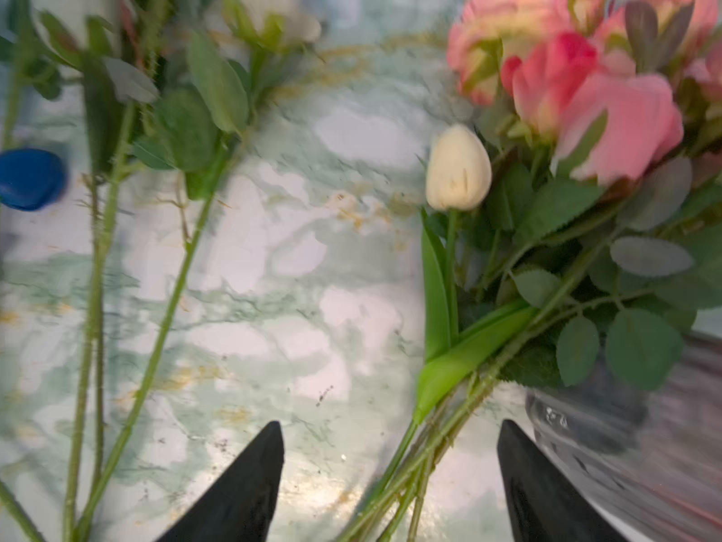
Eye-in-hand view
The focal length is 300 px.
Operator: Check whether the surface at [54, 433] lies at a greater depth than the surface at [532, 138]. (Y/N)
Robot: Y
Operator: Any idea how far the surface at [532, 138] is from the surface at [130, 57]? A rough figure will do.
Robot: 270 millimetres
Operator: Quick check: how far is the surface at [62, 169] from the surface at [54, 433]? A rough figure will do.
Robot: 174 millimetres
